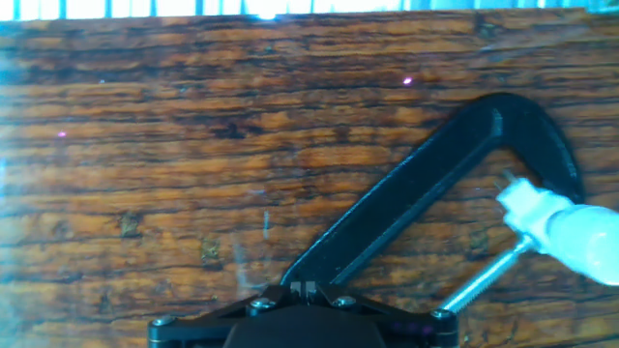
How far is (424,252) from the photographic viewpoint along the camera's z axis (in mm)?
403

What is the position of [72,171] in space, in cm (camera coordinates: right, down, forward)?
(-21.5, 0.1, 39.2)

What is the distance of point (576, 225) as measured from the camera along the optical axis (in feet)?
1.022

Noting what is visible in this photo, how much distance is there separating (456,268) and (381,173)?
112 mm

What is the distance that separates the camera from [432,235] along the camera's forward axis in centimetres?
40.2

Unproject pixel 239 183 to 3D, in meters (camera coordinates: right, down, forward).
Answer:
(-0.066, 0.012, 0.395)

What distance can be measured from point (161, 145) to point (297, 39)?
15.4 cm

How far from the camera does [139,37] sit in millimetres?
385

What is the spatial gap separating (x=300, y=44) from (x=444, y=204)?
0.638 feet

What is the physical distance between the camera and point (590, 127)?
0.397 m

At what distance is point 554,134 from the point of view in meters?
0.381

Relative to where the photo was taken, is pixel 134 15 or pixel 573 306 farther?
pixel 573 306

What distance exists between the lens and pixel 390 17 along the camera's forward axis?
387mm

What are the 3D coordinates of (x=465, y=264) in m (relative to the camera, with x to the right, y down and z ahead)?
(0.141, 0.087, 0.405)

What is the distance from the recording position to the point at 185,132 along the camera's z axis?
392 millimetres

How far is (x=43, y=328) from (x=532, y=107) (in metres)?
0.481

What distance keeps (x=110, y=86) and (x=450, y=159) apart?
0.306 m

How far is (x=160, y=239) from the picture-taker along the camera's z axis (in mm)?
398

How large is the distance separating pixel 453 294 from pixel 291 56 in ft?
0.861
